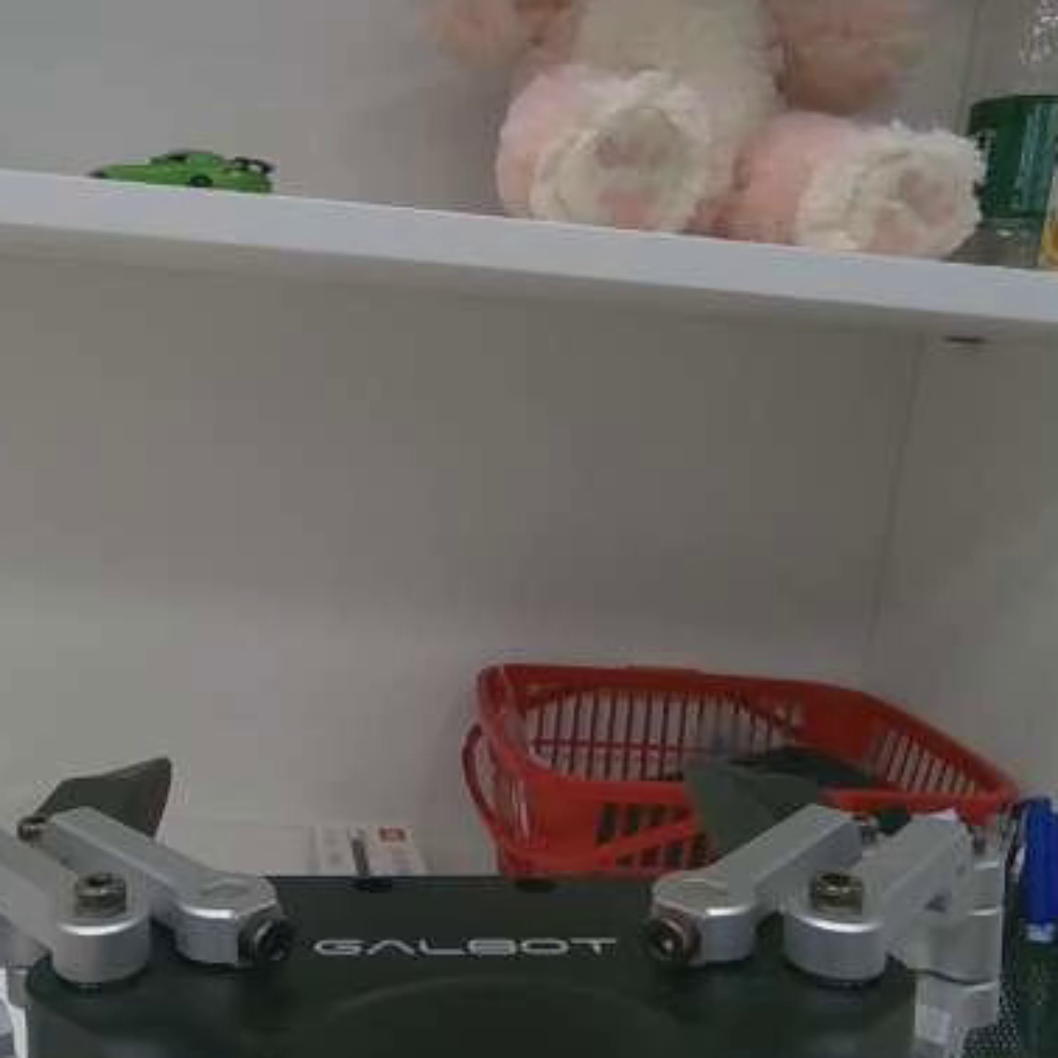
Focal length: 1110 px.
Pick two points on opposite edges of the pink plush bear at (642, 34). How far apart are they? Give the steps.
True size ≈ 22.8 cm
Opposite edges: (430, 20), (913, 53)
Size in pixels = √((913 − 430)² + (53 − 20)²) = 484 px
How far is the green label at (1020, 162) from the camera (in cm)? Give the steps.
True size ≈ 5.3 cm
Opposite edges: (1020, 96), (1020, 216)
Size in pixels = 216 − 96 = 120 px
Depth = focal length × true size ÷ size in pixels = 1110 × 5.3 ÷ 120 = 49.0 cm
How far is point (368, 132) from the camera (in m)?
0.609
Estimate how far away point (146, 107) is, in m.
0.600
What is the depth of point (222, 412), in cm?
62.8
